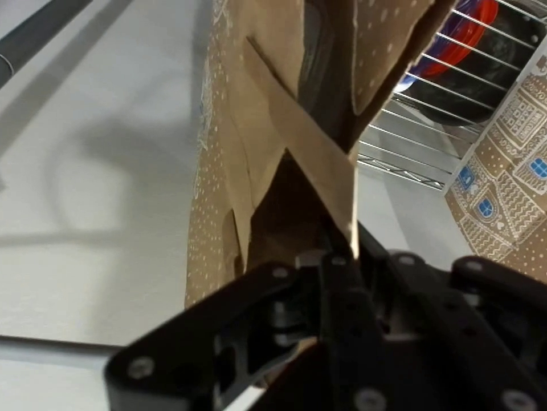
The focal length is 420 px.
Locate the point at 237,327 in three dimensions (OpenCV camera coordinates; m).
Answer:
(-0.009, 0.030, 0.102)

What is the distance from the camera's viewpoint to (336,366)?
3.02 inches

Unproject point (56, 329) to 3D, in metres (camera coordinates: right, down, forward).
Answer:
(-0.202, 0.115, 0.387)

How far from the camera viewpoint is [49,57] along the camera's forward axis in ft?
2.078

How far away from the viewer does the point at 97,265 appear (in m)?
0.445

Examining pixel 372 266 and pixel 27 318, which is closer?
pixel 372 266

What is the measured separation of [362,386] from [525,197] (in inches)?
21.96

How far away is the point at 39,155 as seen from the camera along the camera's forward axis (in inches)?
19.71

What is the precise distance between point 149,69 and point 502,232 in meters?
0.620

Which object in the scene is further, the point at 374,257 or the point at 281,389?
the point at 374,257

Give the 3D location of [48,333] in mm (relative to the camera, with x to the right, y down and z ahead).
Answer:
(-207, 118, 382)

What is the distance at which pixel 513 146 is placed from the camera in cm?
56.2

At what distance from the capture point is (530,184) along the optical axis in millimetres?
532

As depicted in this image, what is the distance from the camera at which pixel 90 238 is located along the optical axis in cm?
46.0

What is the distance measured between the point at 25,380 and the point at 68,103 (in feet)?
1.230

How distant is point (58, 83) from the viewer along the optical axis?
604 mm

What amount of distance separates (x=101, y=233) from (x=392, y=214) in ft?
1.403

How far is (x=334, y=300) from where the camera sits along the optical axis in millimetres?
102

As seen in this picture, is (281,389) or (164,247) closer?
(281,389)

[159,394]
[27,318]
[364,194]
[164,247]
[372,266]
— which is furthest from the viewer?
[364,194]

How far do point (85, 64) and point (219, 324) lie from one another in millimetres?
684

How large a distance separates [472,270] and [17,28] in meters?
0.469

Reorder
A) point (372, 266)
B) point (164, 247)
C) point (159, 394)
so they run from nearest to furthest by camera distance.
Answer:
1. point (159, 394)
2. point (372, 266)
3. point (164, 247)
